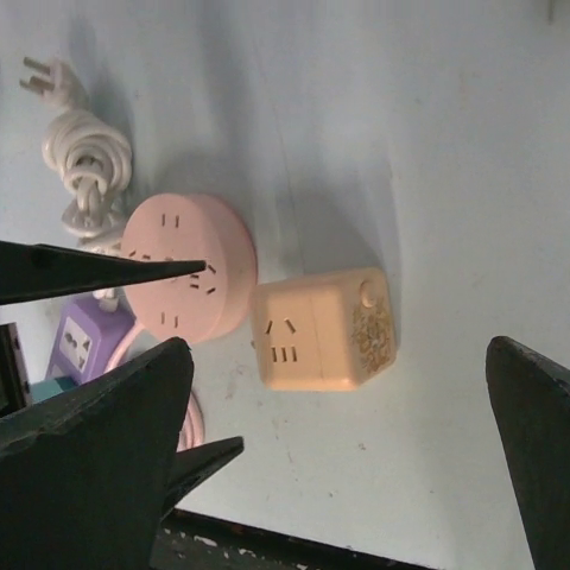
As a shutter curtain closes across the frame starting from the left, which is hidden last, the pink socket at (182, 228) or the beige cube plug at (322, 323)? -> the beige cube plug
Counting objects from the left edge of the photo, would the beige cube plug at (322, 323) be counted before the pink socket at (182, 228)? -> no
